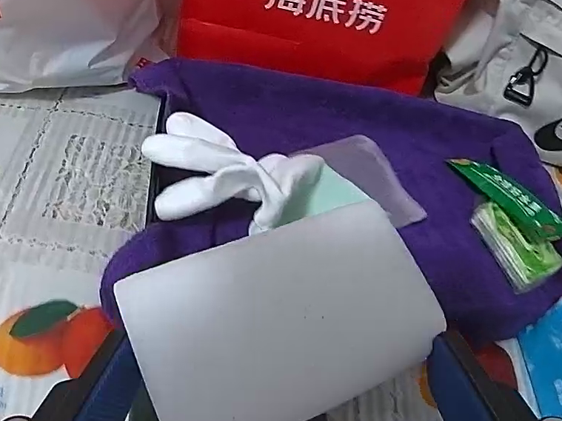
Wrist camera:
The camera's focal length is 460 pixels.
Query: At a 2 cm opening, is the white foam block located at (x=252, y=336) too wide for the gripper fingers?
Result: yes
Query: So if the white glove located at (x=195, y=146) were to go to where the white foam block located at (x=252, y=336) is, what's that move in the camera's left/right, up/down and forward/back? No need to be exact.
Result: 4 cm right, 7 cm down, 14 cm back
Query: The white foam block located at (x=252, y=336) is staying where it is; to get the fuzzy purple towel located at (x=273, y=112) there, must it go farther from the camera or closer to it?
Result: closer
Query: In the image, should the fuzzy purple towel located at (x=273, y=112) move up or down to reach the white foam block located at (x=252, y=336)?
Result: down
